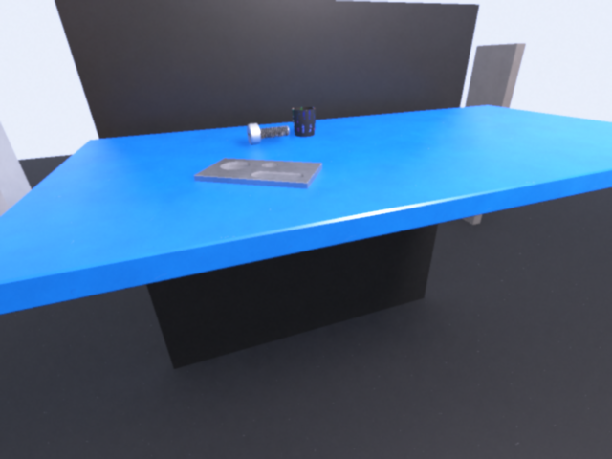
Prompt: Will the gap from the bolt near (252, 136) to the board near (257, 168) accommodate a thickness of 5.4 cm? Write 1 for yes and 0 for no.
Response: 1

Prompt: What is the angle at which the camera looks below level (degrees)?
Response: Roughly 28 degrees.

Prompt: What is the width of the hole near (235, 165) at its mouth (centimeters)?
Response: Roughly 4.2 cm.

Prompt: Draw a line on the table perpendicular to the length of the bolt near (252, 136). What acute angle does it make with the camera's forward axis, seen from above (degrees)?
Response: Roughly 23 degrees.

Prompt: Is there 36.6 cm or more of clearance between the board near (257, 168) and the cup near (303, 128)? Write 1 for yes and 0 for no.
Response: 0

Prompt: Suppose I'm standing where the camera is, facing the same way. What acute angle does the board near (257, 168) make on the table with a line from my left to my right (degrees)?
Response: Roughly 15 degrees.

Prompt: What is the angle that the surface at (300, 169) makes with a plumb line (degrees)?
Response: Roughly 88 degrees.

